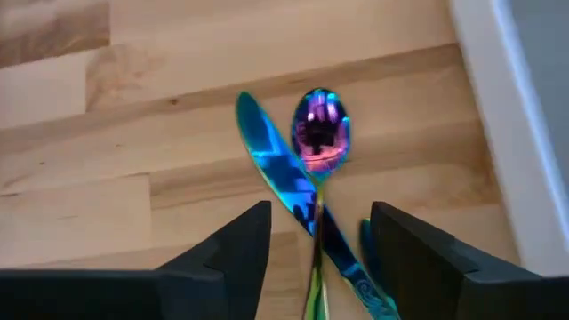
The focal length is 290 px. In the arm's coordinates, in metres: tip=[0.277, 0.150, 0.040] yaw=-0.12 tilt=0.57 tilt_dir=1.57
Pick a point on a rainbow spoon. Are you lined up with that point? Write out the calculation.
Rainbow spoon: at (321, 133)
Going straight down, the gripper lands at: (313, 216)
Offset right in the image ≈ 0.005 m
Offset up in the image ≈ 0.041 m
Image right, in the arm's axes = (cos(yaw), sin(yaw)) = (cos(-0.12), sin(-0.12)) = (0.993, -0.120)
Image up, in the arm's axes = (-sin(yaw), cos(yaw)) = (0.120, 0.993)
Move = offset right · image right + offset up · image up = 0.005 · (0.993, -0.120) + 0.041 · (0.120, 0.993) = (0.010, 0.040) m
Goal = tip + move = (0.277, 0.150) + (0.010, 0.040) = (0.287, 0.190) m
Distance to move = √(0.010² + 0.040²) = 0.041 m
Lined up (within 0.02 m)? 0.041 ≥ 0.02, so no
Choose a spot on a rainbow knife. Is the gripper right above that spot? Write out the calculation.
Rainbow knife: at (270, 160)
Going straight down, the gripper lands at: (313, 216)
Offset right in the image ≈ -0.022 m
Offset up in the image ≈ 0.030 m
Image right, in the arm's axes = (cos(yaw), sin(yaw)) = (cos(-0.12), sin(-0.12)) = (0.993, -0.120)
Image up, in the arm's axes = (-sin(yaw), cos(yaw)) = (0.120, 0.993)
Move = offset right · image right + offset up · image up = -0.022 · (0.993, -0.120) + 0.030 · (0.120, 0.993) = (-0.018, 0.032) m
Goal = tip + move = (0.277, 0.150) + (-0.018, 0.032) = (0.259, 0.182) m
Distance to move = √((-0.018)² + 0.032²) = 0.037 m
Lined up (within 0.02 m)? 0.037 ≥ 0.02, so no
